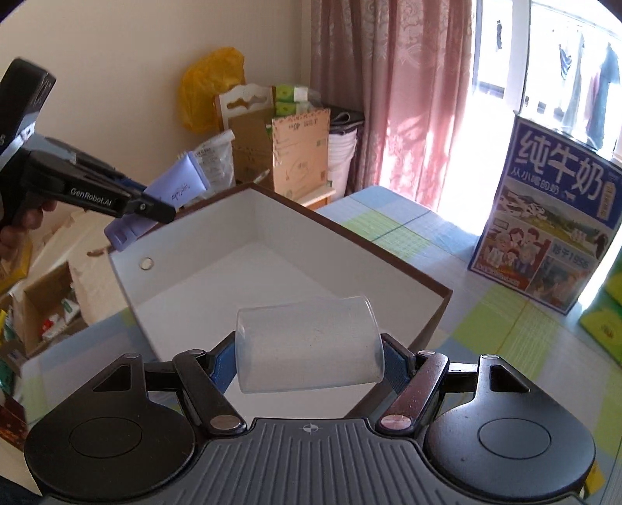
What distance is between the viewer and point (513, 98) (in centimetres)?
97.7

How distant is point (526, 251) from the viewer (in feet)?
1.22

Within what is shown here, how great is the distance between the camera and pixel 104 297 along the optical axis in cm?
76.7

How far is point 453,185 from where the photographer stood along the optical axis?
4.332 feet

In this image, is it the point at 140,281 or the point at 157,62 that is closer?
the point at 140,281

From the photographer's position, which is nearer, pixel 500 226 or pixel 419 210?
pixel 500 226

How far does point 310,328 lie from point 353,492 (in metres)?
0.09

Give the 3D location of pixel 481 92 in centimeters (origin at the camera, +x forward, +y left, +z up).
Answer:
(108.0, -85.6, 88.3)

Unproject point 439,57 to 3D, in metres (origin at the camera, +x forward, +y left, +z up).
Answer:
(0.981, -0.591, 0.972)

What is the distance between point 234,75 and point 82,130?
2.803ft

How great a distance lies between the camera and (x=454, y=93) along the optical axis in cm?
105.7

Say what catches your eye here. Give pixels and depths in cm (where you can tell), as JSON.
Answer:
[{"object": "clear plastic cup", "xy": [308, 347]}, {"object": "brown box", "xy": [388, 256], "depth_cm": 31.0}]

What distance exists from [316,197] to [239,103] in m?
0.62

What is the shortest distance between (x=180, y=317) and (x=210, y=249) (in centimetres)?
12.3

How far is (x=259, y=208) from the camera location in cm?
45.4

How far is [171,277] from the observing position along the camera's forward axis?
41.7cm

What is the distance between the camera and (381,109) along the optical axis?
1340 mm

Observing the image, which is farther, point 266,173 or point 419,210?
point 266,173
